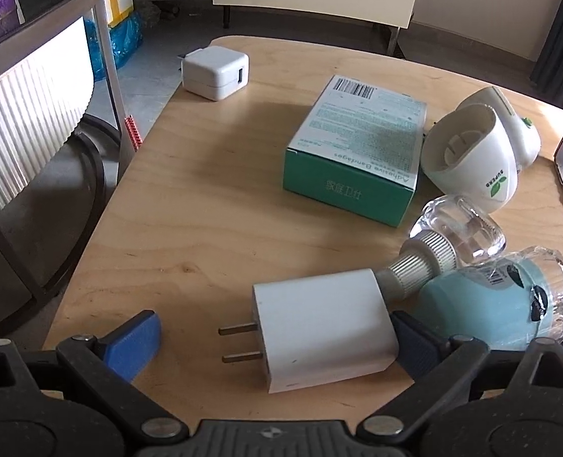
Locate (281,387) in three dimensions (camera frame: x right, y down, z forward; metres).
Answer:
(0.000, 0.055, 0.121)

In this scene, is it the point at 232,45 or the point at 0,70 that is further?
the point at 232,45

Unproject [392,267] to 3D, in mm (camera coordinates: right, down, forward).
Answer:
(47, 17, 154)

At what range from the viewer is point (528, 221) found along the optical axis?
0.215 meters

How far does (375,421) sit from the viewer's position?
2.41 inches

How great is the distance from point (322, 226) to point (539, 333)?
119mm

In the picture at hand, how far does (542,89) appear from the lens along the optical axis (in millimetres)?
1216

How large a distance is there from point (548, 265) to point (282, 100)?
0.212 m

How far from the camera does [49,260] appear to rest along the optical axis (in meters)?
0.579

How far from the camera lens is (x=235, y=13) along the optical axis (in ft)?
4.367

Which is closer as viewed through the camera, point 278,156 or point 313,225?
point 313,225

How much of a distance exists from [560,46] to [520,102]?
1270mm

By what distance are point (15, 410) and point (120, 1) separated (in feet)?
4.063

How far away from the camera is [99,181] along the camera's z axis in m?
0.696

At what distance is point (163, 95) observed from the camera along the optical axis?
94.3cm

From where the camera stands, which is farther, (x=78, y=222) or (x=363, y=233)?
(x=78, y=222)

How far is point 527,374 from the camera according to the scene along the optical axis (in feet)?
0.226

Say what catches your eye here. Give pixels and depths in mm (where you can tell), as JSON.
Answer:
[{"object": "white cube charger", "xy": [215, 72], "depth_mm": 246}, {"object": "white two-prong charger", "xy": [319, 333], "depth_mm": 124}, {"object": "wooden table", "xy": [195, 214], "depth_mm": 194}, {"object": "clear bottle", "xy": [457, 233]}, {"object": "green bandage box", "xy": [353, 152], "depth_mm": 189}]
